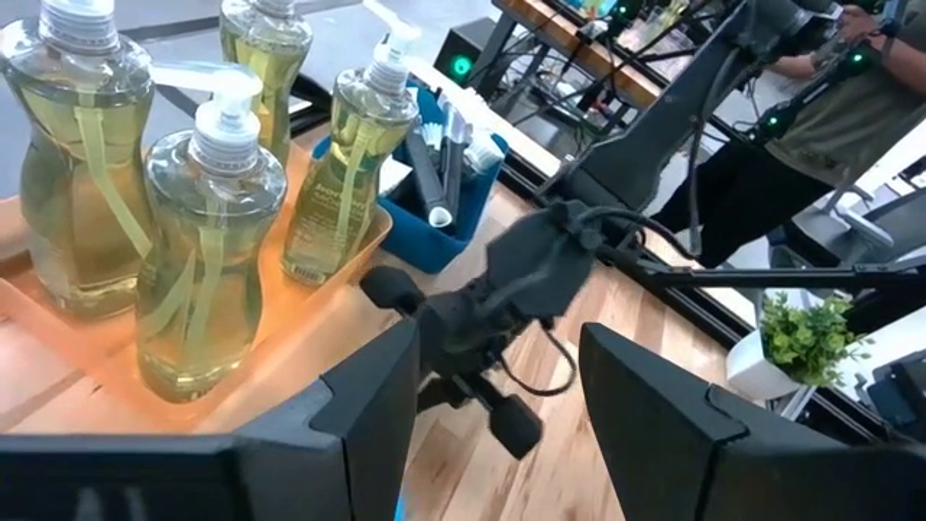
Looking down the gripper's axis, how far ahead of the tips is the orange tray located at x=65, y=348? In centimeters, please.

18

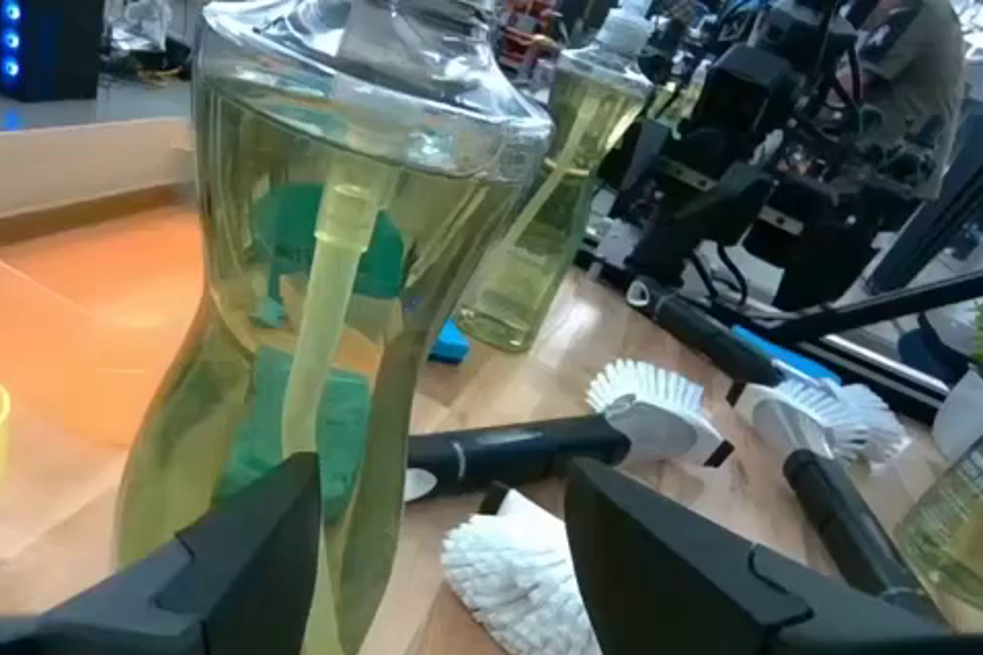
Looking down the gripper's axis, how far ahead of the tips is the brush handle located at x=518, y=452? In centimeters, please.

21

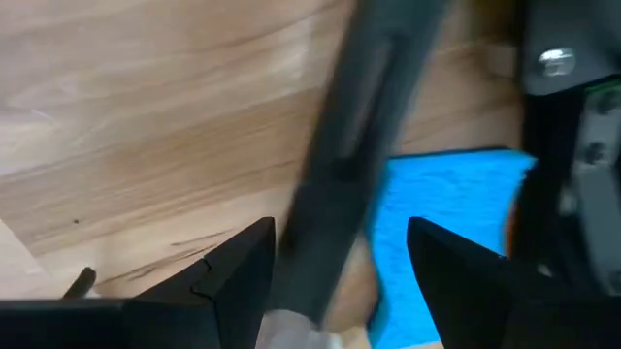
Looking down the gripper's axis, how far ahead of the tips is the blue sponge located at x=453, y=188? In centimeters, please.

4

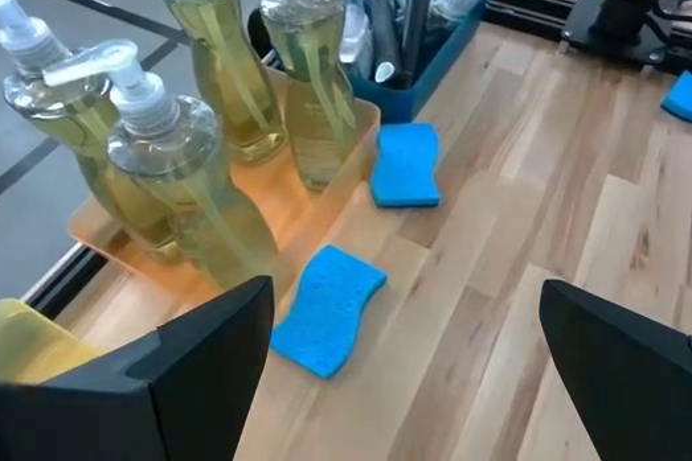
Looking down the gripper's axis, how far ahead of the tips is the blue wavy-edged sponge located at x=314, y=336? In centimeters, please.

21

